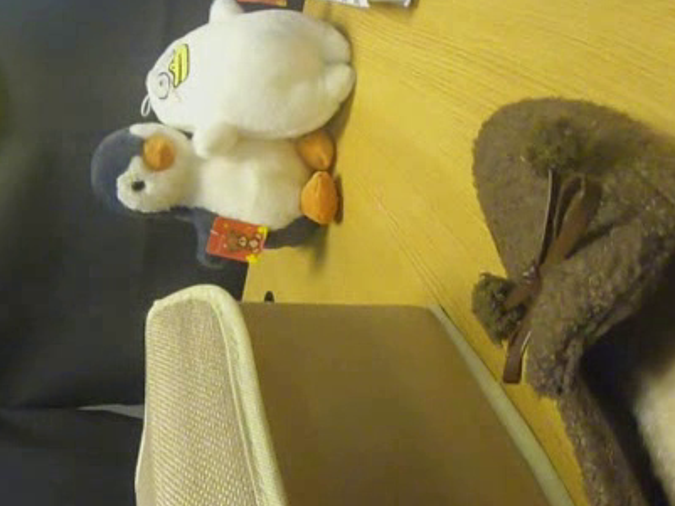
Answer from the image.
**What is the depth value of point (273, 258)?
[a] 1.489 meters
[b] 0.718 meters
[c] 1.034 meters
[d] 2.145 meters**
b

**Please verify whether the lens is less than 0.1 meters from the wooden table at (507, 39).
[a] Yes
[b] No**
b

**What's the camera depth reading for point (401, 61)?
[a] 0.792 meters
[b] 0.406 meters**
b

**Range to point (273, 192)?
[a] 2.059 meters
[b] 0.243 meters
[c] 1.010 meters
[d] 0.496 meters**
d

**What's the depth of point (98, 133) in this frame?
[a] 0.785 meters
[b] 1.681 meters
[c] 0.367 meters**
a

**Camera distance of point (315, 15)?
[a] 0.117 meters
[b] 0.564 meters
[c] 0.054 meters
[d] 0.257 meters**
b

**Checking: how far is point (4, 390) from my camera right now?
[a] 0.967 meters
[b] 1.822 meters
[c] 3.431 meters
[d] 6.461 meters**
a

**Tell me the distance between the camera and point (322, 417).
[a] 0.082 meters
[b] 0.310 meters
[c] 0.199 meters
[d] 0.128 meters**
c

